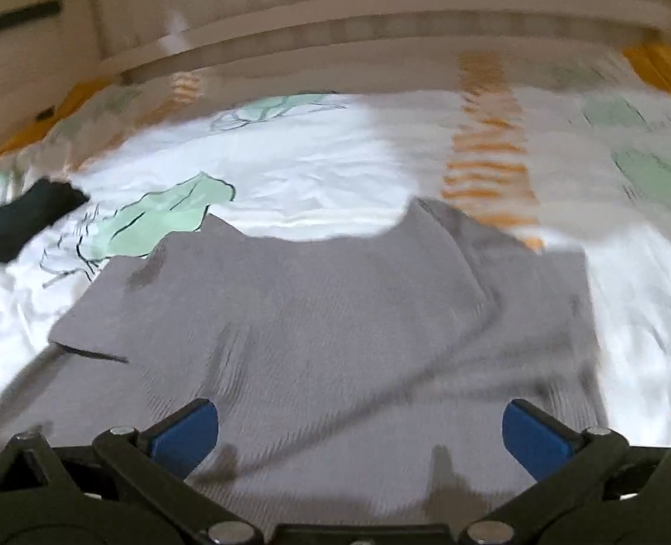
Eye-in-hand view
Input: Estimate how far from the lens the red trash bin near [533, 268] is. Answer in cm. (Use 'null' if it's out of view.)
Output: null
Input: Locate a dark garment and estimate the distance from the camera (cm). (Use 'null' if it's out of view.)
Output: [15, 228], 57.6 cm
